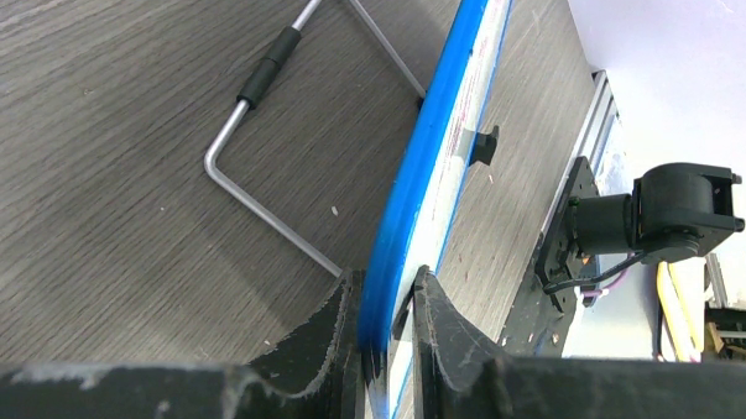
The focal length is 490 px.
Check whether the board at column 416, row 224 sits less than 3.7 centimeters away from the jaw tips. no
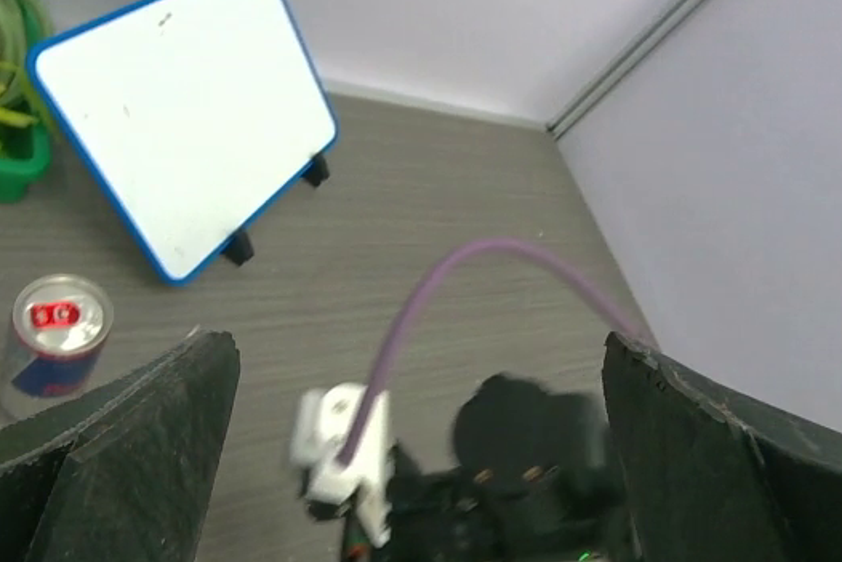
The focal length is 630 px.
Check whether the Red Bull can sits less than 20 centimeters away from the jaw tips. no
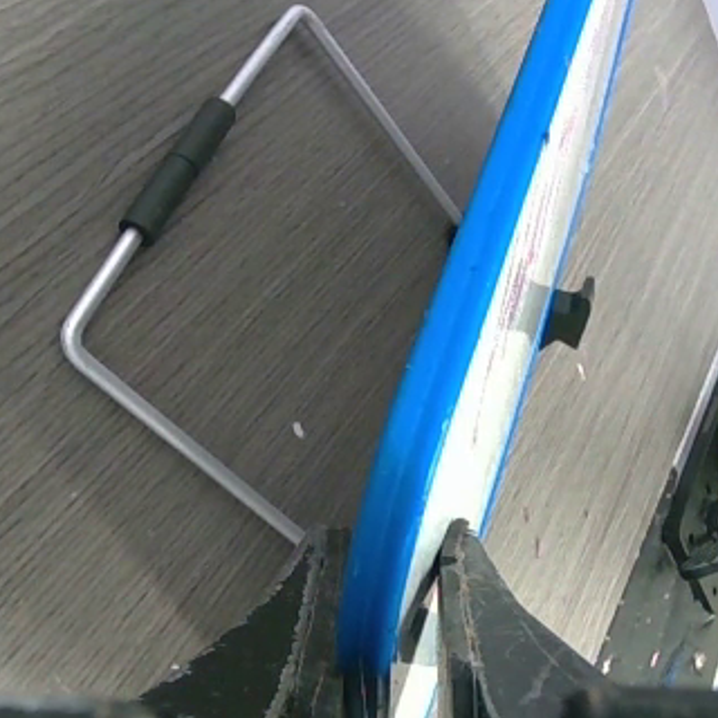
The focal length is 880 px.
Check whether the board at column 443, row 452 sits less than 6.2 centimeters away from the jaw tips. yes
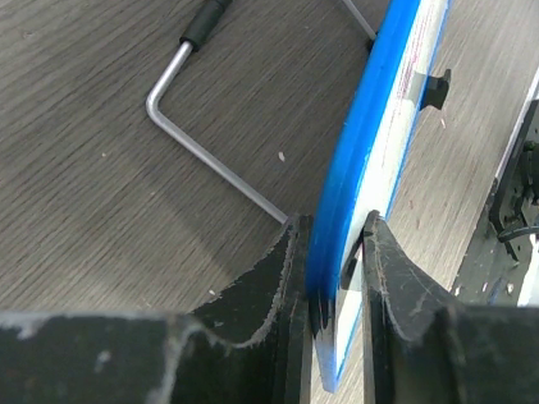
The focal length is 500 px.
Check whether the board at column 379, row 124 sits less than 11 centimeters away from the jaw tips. yes
